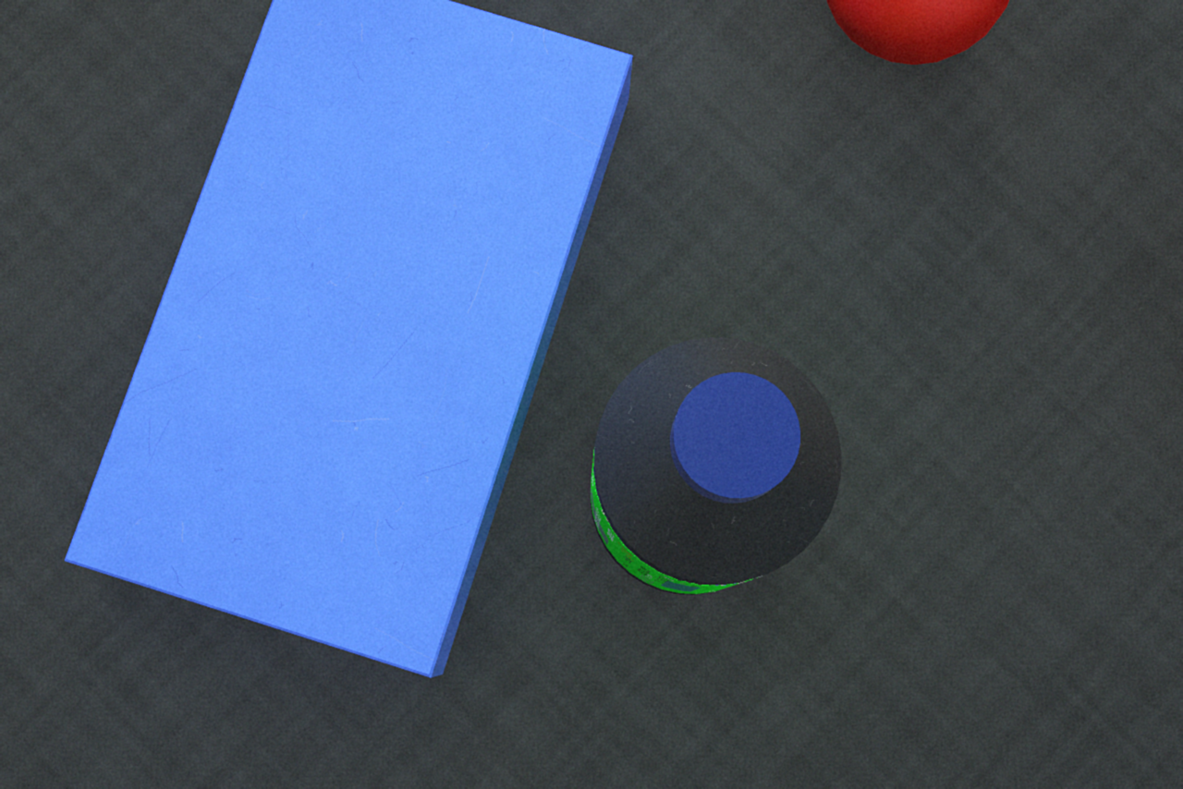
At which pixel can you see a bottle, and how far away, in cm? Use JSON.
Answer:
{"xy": [713, 466], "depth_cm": 34.0}

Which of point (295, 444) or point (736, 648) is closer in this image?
point (295, 444)

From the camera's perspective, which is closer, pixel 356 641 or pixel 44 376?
pixel 356 641

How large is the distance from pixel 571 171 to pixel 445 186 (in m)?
0.041

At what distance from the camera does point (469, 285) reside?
461 millimetres

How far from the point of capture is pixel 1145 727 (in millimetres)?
481

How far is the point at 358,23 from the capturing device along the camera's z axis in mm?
475

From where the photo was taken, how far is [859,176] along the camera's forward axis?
0.511 m

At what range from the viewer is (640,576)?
462 mm

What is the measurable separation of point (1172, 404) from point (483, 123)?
25.4cm

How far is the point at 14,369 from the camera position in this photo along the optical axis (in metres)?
0.497

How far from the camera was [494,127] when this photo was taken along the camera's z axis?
47.0 centimetres

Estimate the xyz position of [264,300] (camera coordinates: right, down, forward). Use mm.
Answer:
(-104, -30, 460)

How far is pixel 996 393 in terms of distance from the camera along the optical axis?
499mm

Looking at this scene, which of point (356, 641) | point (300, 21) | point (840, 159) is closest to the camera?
point (356, 641)

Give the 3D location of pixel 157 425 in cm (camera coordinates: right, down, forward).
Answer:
(-13.6, 1.0, 45.3)

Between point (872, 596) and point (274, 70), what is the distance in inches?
10.38

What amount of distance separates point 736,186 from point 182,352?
7.76 inches
